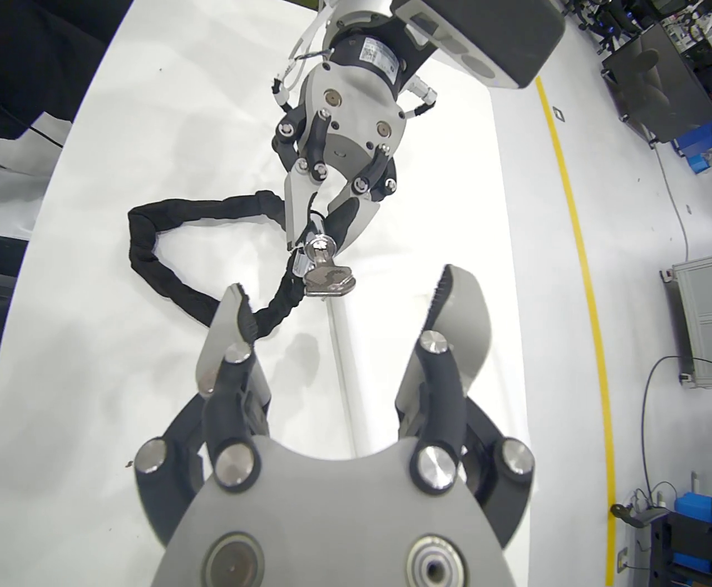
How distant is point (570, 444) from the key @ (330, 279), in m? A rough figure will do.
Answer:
1.69
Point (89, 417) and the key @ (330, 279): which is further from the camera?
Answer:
point (89, 417)
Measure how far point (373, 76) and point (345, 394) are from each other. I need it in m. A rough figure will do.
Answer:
0.29
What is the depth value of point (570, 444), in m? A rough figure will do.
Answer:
1.16
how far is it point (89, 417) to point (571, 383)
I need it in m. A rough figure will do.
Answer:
1.76
